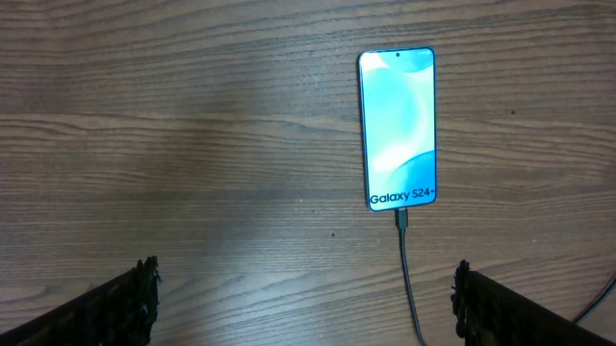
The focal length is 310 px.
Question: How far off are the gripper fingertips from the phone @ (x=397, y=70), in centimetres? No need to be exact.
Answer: 25 cm.

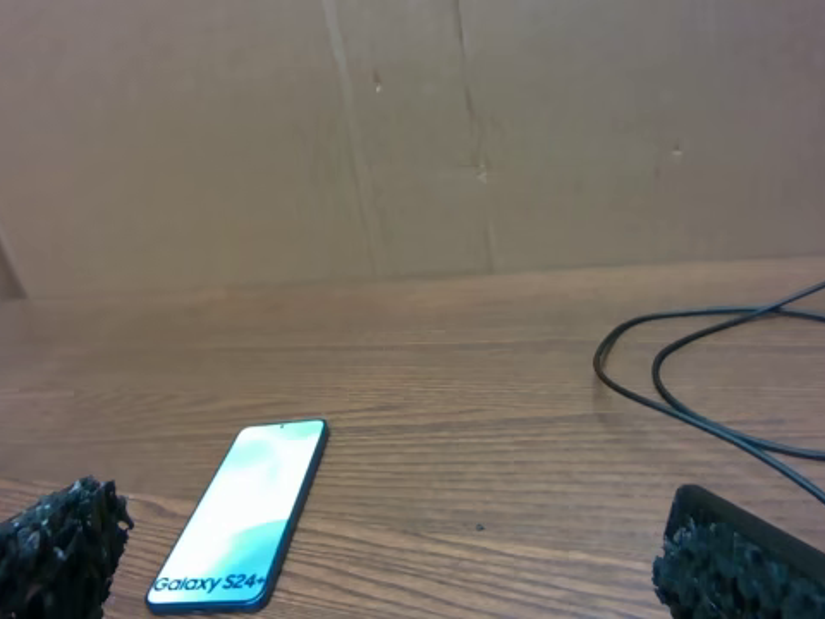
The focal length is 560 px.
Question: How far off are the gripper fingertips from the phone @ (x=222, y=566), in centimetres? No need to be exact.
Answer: 28 cm.

